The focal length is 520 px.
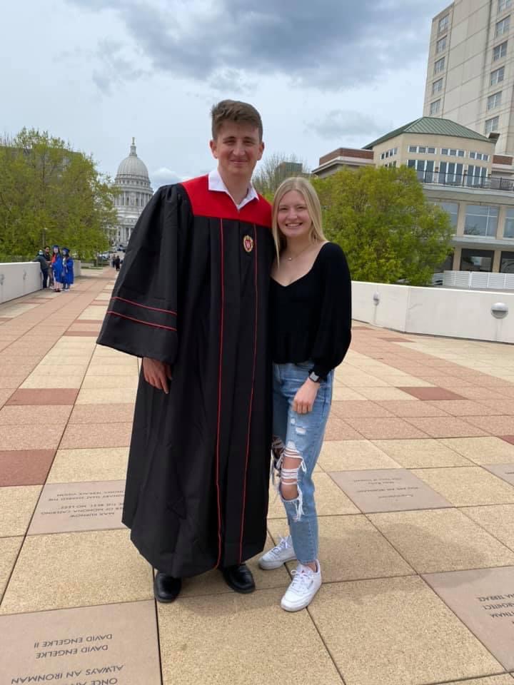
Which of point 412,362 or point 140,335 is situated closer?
point 140,335

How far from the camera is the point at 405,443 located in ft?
16.0

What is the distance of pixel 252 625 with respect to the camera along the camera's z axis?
232cm

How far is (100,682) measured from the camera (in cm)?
196

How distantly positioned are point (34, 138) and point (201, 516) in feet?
114

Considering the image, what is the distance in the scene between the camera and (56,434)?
4672mm

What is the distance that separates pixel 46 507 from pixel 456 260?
52518 millimetres

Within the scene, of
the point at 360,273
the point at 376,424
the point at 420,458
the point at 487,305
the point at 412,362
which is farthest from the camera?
the point at 360,273

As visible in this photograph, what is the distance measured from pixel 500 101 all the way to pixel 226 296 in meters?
71.2

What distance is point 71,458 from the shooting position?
4.11 m

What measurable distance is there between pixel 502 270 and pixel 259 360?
184ft

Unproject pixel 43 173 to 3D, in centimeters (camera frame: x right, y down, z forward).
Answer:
(-1313, -1044, 3212)

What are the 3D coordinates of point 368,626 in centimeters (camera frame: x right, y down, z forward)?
(50, 127, 234)

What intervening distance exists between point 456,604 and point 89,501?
2.25 m

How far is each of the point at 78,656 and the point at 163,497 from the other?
68 centimetres

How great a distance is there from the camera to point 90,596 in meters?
2.46

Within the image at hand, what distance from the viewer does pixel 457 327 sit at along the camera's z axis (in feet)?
38.7

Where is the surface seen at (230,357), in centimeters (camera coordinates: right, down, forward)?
(-12, 7, 232)

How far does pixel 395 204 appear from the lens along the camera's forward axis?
25844 mm

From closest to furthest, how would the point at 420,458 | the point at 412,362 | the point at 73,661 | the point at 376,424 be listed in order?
the point at 73,661
the point at 420,458
the point at 376,424
the point at 412,362

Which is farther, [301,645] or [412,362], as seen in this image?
[412,362]

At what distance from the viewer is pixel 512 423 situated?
5.63 m

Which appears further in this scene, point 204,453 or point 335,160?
point 335,160
